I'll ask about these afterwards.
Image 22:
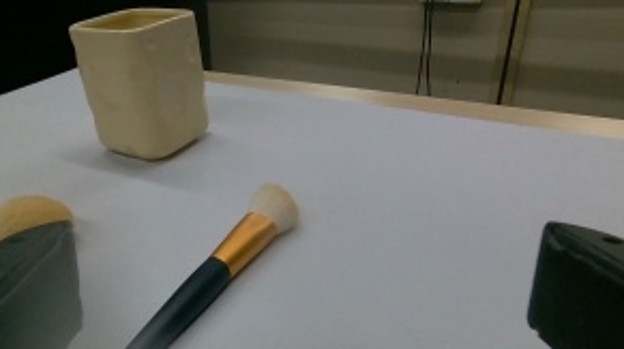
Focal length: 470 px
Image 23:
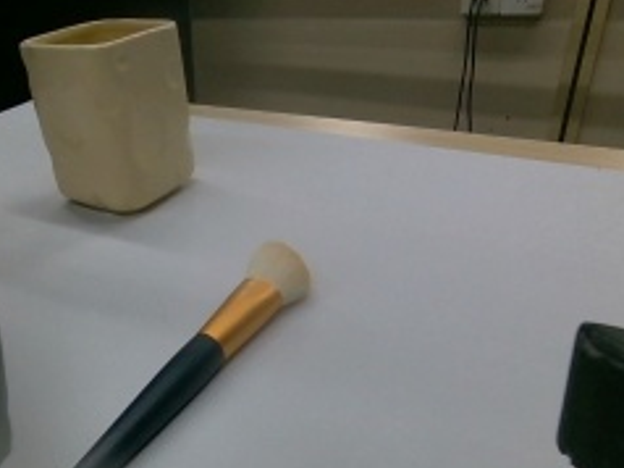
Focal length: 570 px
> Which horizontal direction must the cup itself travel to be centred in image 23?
right
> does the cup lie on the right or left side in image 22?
left
